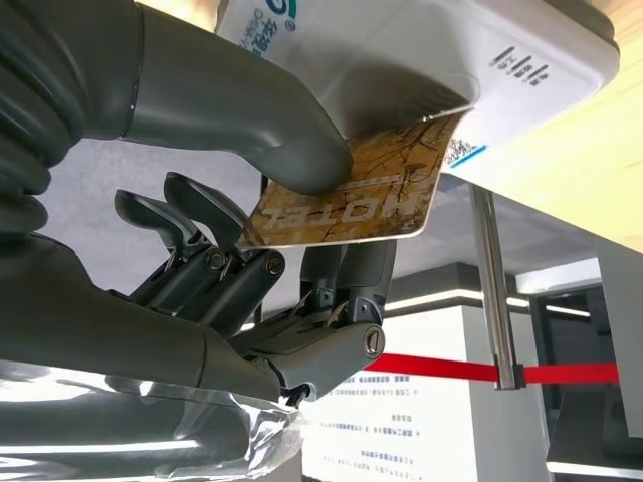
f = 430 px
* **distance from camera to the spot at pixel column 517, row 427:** 2.84 m.
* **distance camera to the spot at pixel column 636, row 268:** 0.90 m.
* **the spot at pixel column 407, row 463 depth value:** 2.81 m.
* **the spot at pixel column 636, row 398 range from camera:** 0.82 m.
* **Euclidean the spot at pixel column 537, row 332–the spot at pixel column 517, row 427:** 0.81 m.
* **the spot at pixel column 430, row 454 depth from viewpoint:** 2.71 m.
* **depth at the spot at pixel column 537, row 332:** 3.32 m.
